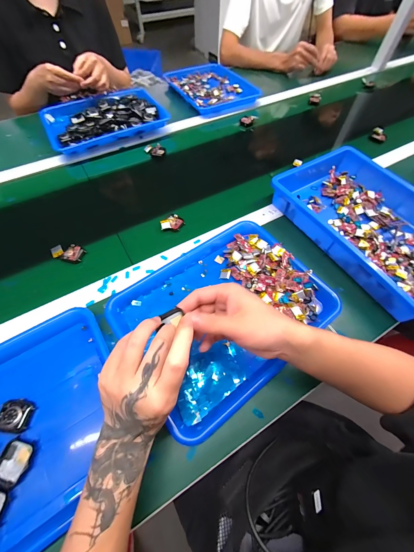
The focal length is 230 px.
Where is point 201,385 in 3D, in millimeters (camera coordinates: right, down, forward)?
(-8, 161, 334)

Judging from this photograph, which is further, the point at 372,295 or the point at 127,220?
the point at 127,220

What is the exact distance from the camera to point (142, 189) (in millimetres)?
1166

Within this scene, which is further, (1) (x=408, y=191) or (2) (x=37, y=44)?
(2) (x=37, y=44)

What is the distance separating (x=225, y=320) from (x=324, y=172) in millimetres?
518

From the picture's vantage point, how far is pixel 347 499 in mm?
301

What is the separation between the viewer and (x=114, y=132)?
2.017 feet

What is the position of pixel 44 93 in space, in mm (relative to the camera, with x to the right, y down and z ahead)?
(-488, -546, 684)

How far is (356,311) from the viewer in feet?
1.423

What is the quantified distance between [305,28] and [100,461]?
61.34 inches

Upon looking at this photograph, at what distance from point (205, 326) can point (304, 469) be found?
285 mm

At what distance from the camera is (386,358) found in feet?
0.944

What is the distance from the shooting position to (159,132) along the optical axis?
26.86 inches

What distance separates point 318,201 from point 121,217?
37.39 inches

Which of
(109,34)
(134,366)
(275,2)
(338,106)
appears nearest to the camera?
(134,366)

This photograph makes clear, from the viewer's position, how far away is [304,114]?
1397 mm

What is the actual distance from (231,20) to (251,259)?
103.5 cm

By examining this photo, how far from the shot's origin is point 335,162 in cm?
56.0

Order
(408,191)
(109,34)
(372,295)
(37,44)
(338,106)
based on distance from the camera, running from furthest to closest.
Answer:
(338,106)
(109,34)
(37,44)
(408,191)
(372,295)

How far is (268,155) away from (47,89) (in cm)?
104.7

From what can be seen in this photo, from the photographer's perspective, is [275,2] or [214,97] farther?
[275,2]

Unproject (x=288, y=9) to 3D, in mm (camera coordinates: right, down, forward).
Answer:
(323, -1049, 899)

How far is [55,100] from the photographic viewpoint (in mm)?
734
